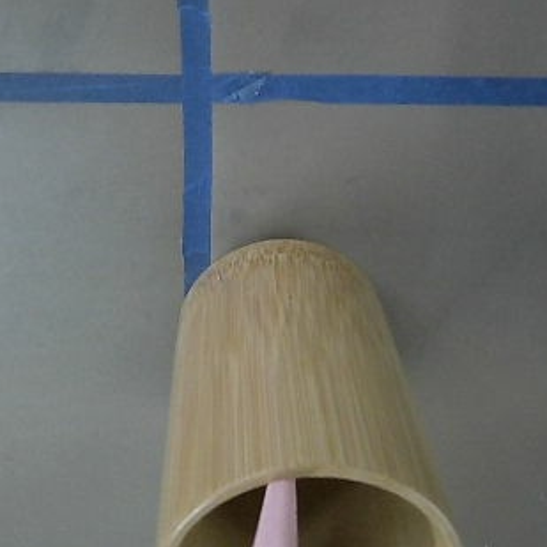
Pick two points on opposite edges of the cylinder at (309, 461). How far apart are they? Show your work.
True size ≈ 7.5 cm
Edge pixels: (159, 512), (418, 426)
Size in the image = √((418 − 159)² + (512 − 426)²) = 273 px
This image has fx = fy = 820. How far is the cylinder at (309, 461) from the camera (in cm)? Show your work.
Depth = focal length × true size / size in the image = 820 × 7.5 / 273 = 22.5 cm
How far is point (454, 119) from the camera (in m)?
0.288
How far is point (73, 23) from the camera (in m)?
0.269
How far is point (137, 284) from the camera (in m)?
0.315
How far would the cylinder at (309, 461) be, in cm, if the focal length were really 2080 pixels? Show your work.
Depth = focal length × true size / size in the image = 2080 × 7.5 / 273 = 57.1 cm
